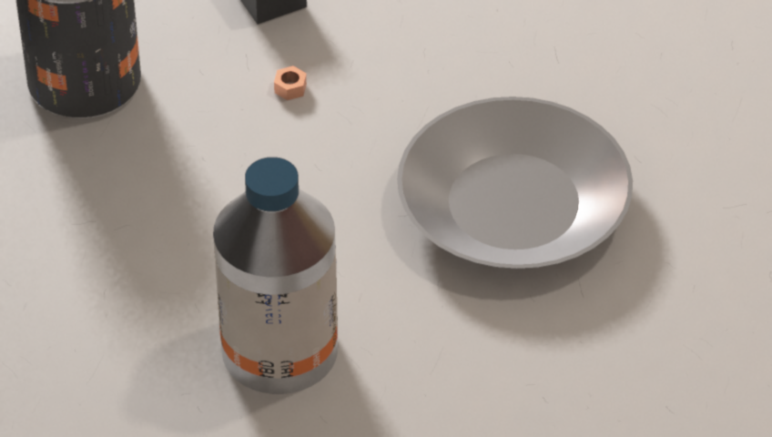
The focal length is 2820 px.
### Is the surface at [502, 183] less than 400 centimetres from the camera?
yes

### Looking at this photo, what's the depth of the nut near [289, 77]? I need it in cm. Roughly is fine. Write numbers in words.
one hundred eighty-three centimetres

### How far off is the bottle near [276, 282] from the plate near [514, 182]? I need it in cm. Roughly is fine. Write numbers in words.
twenty-four centimetres

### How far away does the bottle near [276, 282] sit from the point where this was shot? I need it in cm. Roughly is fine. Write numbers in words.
one hundred fifty-nine centimetres

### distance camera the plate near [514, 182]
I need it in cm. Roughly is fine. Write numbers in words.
one hundred seventy-seven centimetres

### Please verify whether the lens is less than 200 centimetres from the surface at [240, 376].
yes

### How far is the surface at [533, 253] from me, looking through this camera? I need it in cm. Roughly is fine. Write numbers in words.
one hundred seventy-two centimetres

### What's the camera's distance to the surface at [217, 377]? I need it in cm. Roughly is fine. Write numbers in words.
one hundred sixty-seven centimetres

